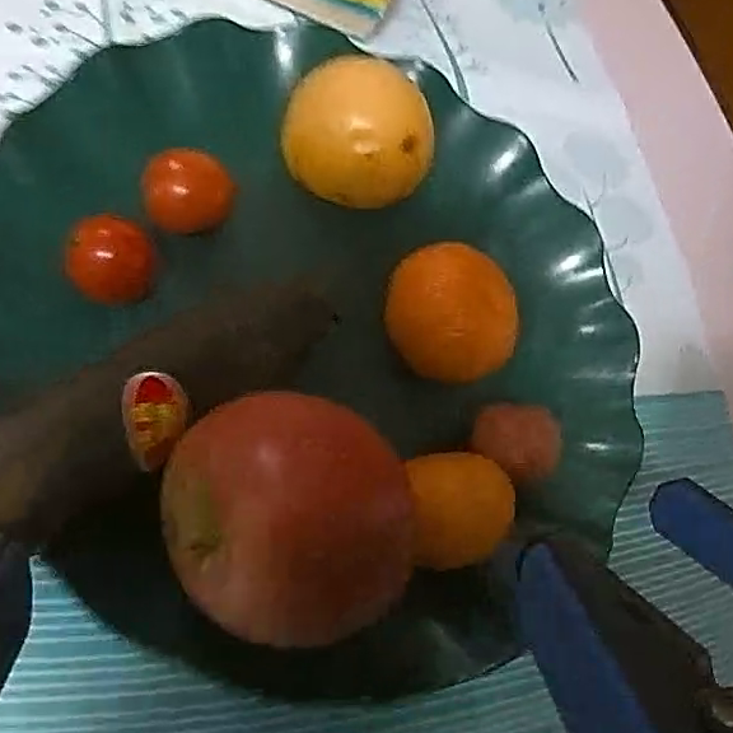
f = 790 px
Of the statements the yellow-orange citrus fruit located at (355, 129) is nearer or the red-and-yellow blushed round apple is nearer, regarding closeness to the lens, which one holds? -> the red-and-yellow blushed round apple is nearer
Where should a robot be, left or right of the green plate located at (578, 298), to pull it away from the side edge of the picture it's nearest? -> left
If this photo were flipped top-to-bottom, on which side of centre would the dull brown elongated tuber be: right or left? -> left
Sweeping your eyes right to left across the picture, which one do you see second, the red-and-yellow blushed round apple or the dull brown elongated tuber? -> the dull brown elongated tuber
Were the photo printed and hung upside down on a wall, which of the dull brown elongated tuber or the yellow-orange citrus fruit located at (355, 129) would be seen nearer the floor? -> the yellow-orange citrus fruit
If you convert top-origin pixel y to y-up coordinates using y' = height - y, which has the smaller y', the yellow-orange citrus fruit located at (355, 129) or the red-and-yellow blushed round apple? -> the red-and-yellow blushed round apple
